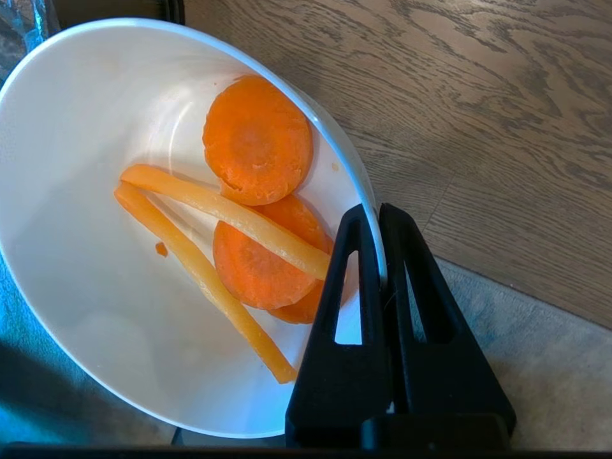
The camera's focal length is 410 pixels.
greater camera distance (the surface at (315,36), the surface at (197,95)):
the surface at (315,36)
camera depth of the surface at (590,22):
475mm
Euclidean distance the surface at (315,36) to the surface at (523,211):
397mm
